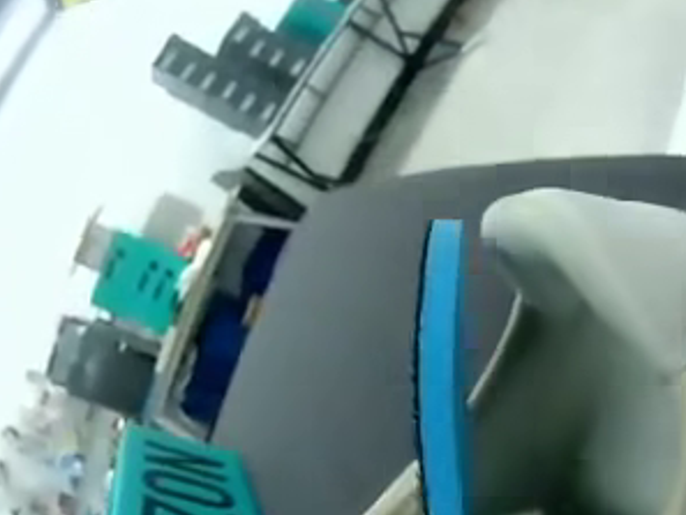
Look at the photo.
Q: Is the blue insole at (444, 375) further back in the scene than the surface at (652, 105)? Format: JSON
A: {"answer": false}
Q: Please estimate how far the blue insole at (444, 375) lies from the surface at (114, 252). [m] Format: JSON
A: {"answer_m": 2.69}
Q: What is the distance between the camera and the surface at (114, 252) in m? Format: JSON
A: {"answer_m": 2.45}
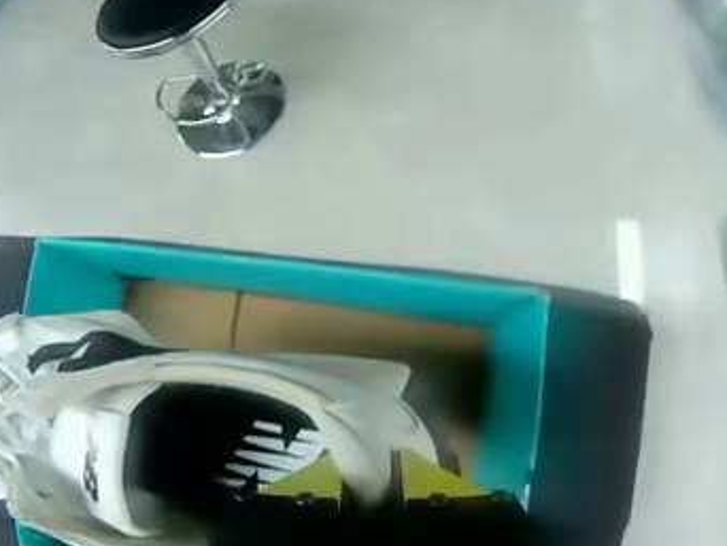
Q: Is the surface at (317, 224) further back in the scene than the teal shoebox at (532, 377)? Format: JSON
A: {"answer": true}
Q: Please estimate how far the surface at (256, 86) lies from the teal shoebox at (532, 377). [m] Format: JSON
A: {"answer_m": 1.38}
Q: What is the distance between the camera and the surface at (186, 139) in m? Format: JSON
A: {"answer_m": 1.34}
